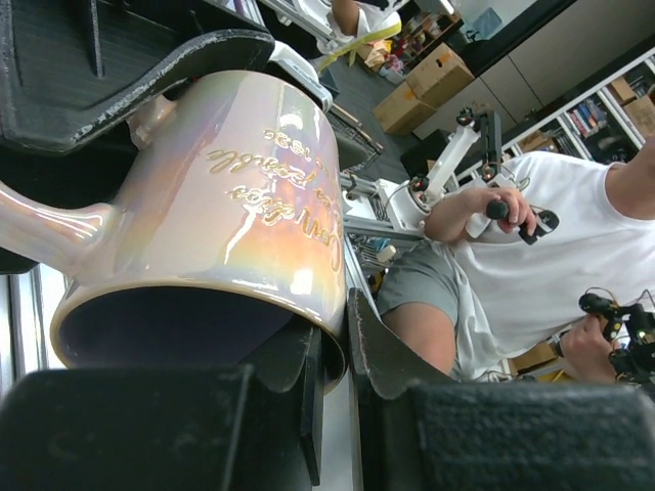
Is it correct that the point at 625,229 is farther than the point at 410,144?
No

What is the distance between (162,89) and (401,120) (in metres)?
3.798

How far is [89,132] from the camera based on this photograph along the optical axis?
10.5 centimetres

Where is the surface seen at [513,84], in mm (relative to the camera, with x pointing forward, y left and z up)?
(3728, -1698, 1523)

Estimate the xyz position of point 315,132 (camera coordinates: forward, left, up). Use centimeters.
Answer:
(14.1, 0.6, 4.0)

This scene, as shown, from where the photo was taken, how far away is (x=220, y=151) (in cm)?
11.4

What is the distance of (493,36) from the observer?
12.228 ft

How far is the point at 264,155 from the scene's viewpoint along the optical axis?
11.9 centimetres

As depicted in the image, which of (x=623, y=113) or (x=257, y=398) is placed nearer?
(x=257, y=398)

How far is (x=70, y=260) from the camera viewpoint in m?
0.108

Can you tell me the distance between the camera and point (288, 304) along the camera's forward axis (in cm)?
9.7

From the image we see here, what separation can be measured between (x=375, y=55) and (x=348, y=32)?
2945mm

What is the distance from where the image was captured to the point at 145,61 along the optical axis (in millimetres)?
134

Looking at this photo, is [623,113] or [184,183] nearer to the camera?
[184,183]

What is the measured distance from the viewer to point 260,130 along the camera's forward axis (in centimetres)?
12.4

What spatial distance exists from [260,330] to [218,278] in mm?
64

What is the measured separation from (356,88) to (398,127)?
534 millimetres
